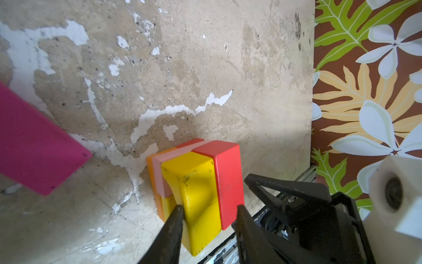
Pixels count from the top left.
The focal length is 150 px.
> Along the gripper's pointing direction, how far is the fingertip plane from the red brick located at (x=228, y=178)?
Measured along the approach axis, the fingertips are short of the red brick located at (x=228, y=178) by 3 cm.
> Which direction, left or right, aligns the end effector with the red brick located at (x=228, y=178)?
The red brick located at (x=228, y=178) lies to the gripper's right.
> The yellow arch located at (x=196, y=194): offset from the fingertips, in the hand frame?
To land the fingertips on the yellow arch located at (x=196, y=194), translate the gripper 1 cm to the left, 1 cm up and 1 cm forward.
> What lateral correction lines the TCP up with the magenta brick located at (x=34, y=146)?
Seen from the wrist camera, the magenta brick located at (x=34, y=146) is offset from the fingertips by 9 cm to the left.
> Teleop question: on the wrist feed, do I drive up or down to aim at the magenta brick located at (x=34, y=146)?
From the wrist cam's viewpoint, getting the tool on the magenta brick located at (x=34, y=146) means going up.
